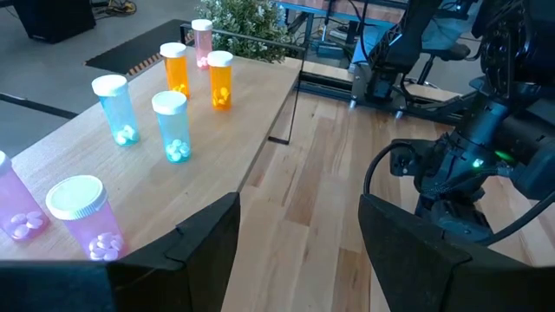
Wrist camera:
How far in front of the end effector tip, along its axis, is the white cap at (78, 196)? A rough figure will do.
roughly 4 cm
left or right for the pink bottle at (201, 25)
left
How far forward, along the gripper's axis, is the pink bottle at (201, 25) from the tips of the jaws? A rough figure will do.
roughly 31 cm
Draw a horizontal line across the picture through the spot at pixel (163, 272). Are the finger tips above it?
yes
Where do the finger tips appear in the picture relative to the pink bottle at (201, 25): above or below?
below
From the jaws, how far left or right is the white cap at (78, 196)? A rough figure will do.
left 12 cm
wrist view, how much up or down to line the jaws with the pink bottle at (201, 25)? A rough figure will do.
up 9 cm
